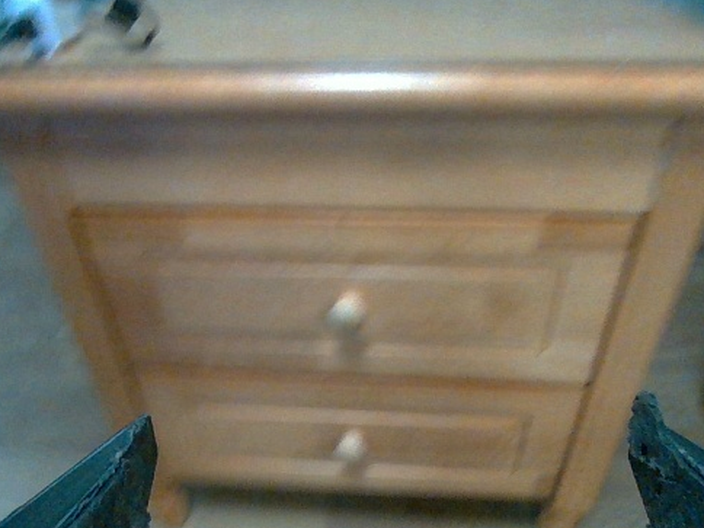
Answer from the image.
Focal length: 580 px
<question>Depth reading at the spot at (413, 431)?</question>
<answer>489 millimeters</answer>
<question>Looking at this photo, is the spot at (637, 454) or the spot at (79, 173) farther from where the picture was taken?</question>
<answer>the spot at (79, 173)</answer>
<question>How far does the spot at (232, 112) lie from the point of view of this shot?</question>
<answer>330 millimeters</answer>
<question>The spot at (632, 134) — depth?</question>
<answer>337 millimeters</answer>
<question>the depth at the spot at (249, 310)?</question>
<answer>424 millimeters</answer>
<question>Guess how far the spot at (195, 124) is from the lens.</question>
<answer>344 millimeters</answer>
